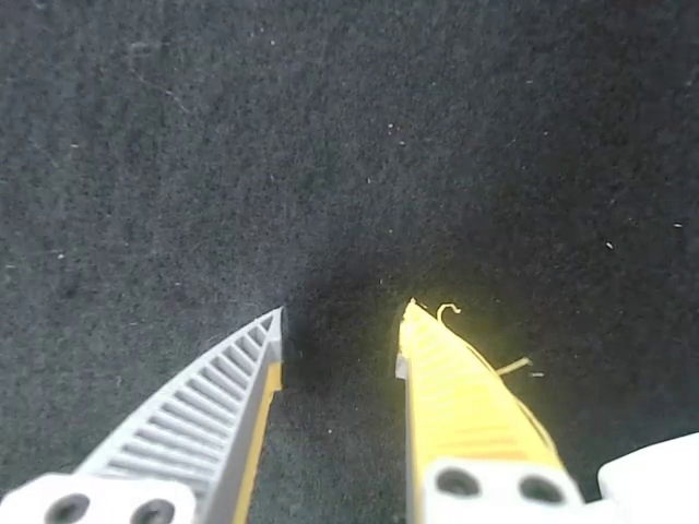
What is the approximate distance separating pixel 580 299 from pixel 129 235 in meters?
0.119

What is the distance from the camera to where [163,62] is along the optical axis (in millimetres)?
120

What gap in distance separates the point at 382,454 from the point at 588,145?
9.8 cm

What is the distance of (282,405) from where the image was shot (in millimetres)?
135

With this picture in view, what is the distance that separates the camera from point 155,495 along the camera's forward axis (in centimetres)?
6.9

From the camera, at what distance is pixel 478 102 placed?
0.408ft

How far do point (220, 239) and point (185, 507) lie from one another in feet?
0.234

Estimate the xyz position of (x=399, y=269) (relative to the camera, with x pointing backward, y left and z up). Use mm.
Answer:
(-130, -16, -4)

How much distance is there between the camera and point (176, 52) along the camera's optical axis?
0.120 meters

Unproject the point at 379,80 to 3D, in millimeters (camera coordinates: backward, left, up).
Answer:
(-123, -11, 43)

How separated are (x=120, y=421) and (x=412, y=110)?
4.40 inches

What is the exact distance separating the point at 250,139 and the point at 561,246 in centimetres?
8.5

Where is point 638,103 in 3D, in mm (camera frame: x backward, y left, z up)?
(-126, -76, 38)

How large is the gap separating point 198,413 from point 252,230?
51 mm

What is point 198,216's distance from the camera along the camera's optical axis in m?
0.126

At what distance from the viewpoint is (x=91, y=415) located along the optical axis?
133 mm

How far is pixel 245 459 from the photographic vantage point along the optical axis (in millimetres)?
91

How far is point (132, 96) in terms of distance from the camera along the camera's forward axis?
12.1 centimetres
